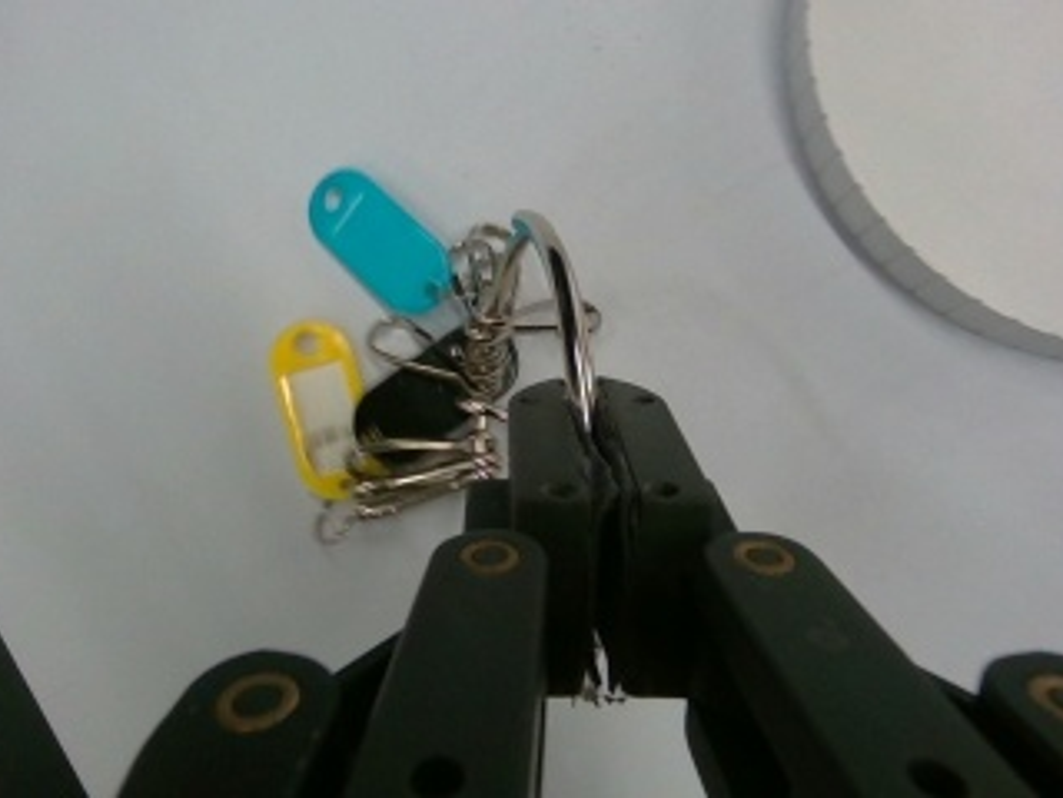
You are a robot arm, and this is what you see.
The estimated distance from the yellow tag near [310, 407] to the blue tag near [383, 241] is 1.9 inches.
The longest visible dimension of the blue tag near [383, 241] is 1.8 inches.
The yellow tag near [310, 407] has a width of 0.7 inches.
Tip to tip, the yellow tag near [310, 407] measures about 1.8 inches.
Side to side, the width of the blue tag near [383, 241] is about 0.8 inches.
